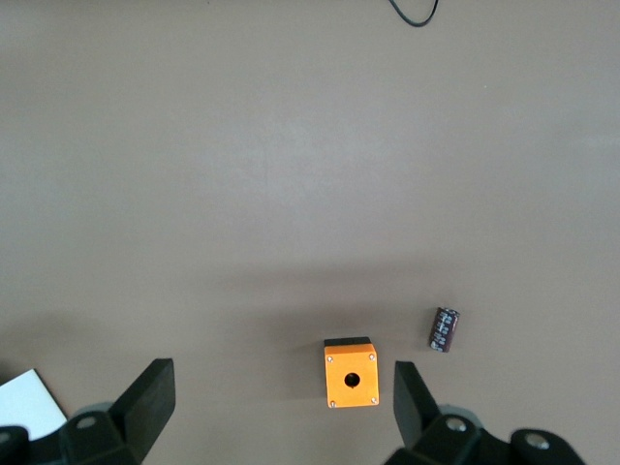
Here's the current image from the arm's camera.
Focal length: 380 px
**Depth of the orange box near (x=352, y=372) from the viewer (cm)? Leave out the unit.**
52.7

**Tell me the horizontal and vertical moves to align the end effector with the orange box. Measure in cm.**
7.0 to the right, 17.6 down

